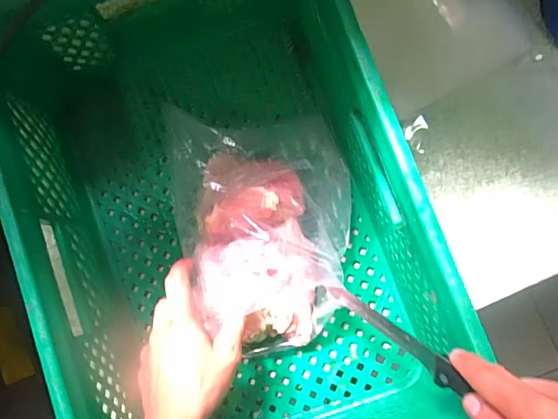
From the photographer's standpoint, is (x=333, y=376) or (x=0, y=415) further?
(x=0, y=415)

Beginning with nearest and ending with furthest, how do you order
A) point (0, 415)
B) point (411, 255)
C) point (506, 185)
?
point (411, 255)
point (506, 185)
point (0, 415)

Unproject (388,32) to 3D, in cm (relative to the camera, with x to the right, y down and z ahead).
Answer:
(13.0, -21.1, 55.0)

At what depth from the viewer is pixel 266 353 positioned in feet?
1.670

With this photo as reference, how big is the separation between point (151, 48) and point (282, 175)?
0.250 meters

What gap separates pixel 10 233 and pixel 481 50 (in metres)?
0.536

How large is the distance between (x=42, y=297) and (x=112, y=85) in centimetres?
29.0

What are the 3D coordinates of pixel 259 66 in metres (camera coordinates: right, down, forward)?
(-0.025, -0.178, 0.567)

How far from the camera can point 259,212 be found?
45.3 centimetres

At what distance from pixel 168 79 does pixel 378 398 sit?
459 millimetres

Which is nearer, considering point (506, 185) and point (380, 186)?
point (380, 186)

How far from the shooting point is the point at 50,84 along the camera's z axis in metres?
0.558

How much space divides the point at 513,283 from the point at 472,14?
0.317 metres

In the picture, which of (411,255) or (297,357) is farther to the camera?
(297,357)

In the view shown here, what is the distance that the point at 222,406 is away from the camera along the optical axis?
0.504 metres

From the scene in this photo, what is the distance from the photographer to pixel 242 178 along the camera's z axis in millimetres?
472

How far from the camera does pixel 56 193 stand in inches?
18.29

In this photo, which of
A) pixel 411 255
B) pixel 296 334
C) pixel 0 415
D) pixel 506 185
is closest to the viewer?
pixel 411 255

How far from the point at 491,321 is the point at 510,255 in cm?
93.4

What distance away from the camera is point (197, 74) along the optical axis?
1.858 feet

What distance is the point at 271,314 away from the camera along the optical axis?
0.475 metres

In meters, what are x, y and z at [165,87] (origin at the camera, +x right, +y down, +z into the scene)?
(-0.144, -0.153, 0.562)

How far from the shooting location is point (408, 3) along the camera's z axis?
1.795 feet
